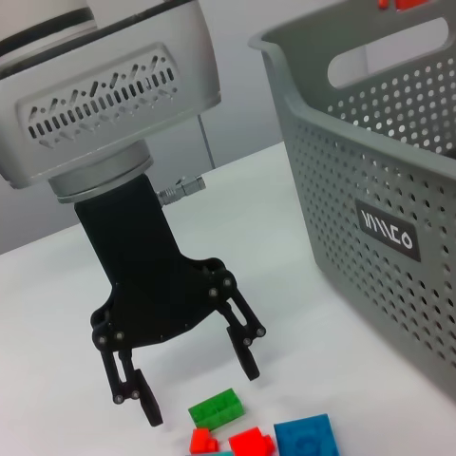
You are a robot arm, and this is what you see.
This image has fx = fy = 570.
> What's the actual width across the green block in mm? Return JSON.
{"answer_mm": 18}
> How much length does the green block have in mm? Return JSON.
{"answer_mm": 31}
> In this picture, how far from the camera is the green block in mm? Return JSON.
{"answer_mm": 358}
